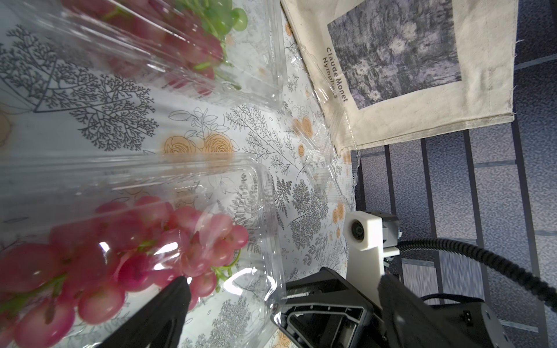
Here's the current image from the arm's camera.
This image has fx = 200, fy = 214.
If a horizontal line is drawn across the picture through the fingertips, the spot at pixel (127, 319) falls below it.
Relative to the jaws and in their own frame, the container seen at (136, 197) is 10.3 cm left, 1.0 cm up and 5.5 cm forward.
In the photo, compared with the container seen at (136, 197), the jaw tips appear lower.
